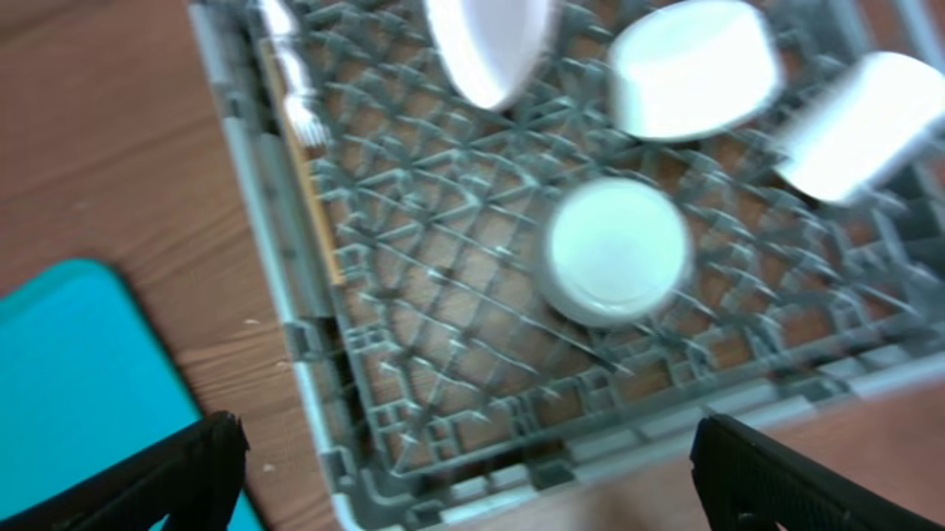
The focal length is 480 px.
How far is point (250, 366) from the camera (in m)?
0.445
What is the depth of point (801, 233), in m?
0.412
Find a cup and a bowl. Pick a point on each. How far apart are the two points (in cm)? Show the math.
Cup: pixel (866, 120), depth ~ 35.5 cm
Bowl: pixel (617, 252), depth ~ 33.3 cm
Gap in the image plane ~ 21.8 cm
Depth gap = 35.5 - 33.3 = 2.2 cm
Straight-line distance = sqrt(gap in the image plane**2 + depth gap**2) = sqrt(21.8**2 + 2.2**2) = 21.9 cm
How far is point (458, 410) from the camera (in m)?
0.422
